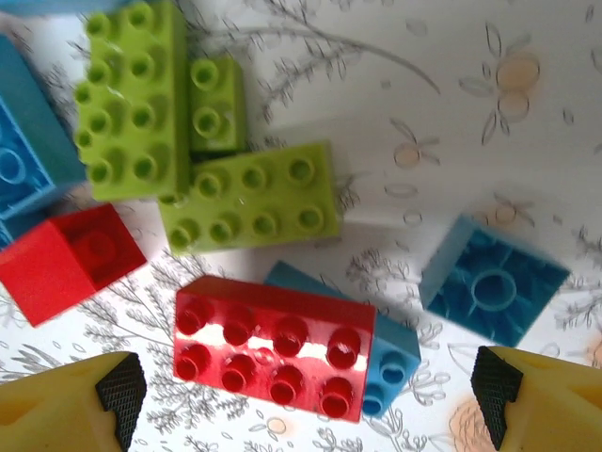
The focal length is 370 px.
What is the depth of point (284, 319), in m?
0.109
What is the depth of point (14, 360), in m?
0.195
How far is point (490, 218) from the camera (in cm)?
13.0
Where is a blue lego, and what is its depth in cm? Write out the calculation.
Position in the image: (487, 282)
Endpoints: (469, 328), (512, 238)
Size in the image = sqrt((512 - 469)**2 + (328 - 238)**2) = 100 px
Actual size ~ 3.3 cm
Depth = focal length * actual size / size in the image = 370 * 3.3 / 100 = 12.2 cm
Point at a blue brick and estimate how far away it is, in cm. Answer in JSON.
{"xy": [40, 167], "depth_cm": 13.4}
